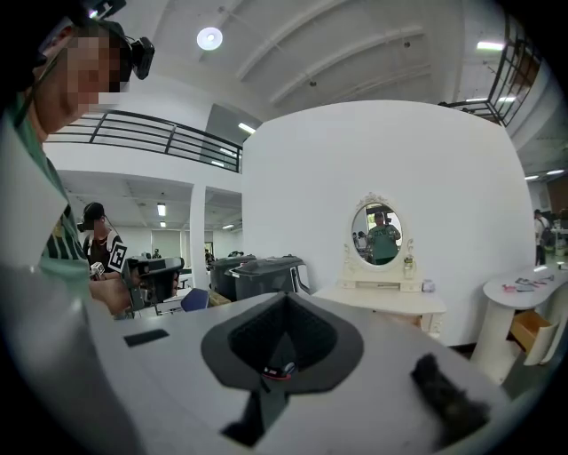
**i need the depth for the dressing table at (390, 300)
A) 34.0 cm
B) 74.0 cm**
B

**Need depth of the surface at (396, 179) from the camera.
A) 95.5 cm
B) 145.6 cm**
A

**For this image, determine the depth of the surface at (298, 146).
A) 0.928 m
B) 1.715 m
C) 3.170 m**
B

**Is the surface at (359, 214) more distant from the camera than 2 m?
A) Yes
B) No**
B

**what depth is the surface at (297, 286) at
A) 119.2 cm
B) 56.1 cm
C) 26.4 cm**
A

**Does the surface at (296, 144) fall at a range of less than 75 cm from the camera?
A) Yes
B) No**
B

